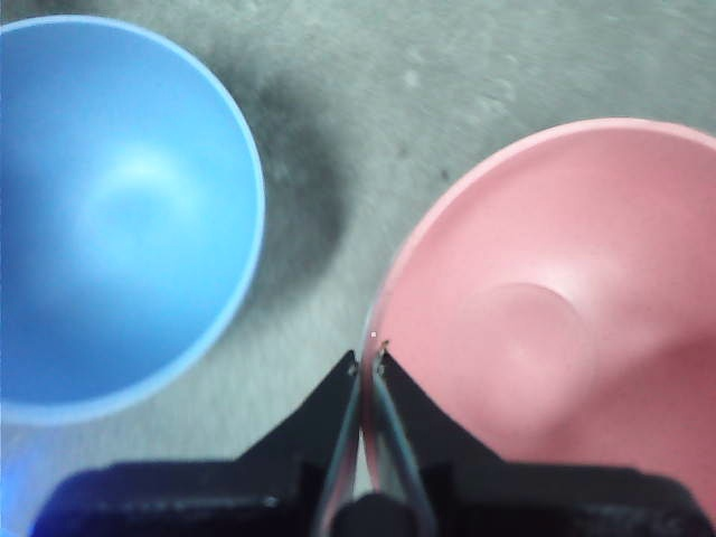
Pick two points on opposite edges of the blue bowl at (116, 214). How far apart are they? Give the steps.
Physical span: about 13.7 cm
Edges: (132, 26), (132, 403)
Apparent span = 403 - 26 = 377 px
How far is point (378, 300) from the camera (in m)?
0.121
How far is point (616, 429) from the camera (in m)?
0.167
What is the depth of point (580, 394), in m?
0.175
